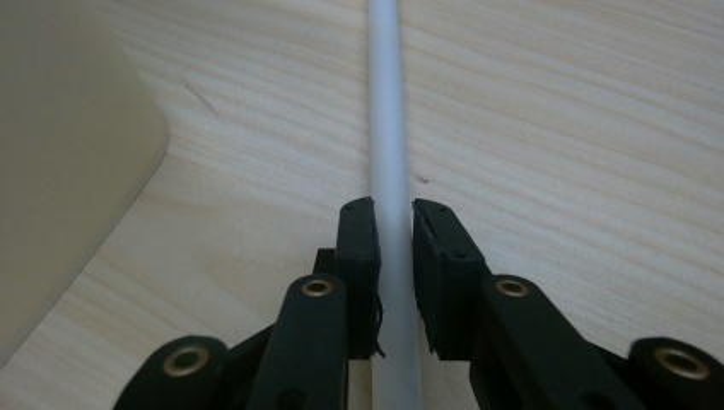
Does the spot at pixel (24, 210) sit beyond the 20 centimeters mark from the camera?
No
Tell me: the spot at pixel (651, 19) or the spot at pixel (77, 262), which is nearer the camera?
spot at pixel (77, 262)
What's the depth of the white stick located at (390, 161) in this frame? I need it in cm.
11.2
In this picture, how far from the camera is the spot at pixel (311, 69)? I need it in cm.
15.0
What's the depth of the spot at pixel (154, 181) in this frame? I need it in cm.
12.7
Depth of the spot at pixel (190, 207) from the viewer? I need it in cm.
12.4
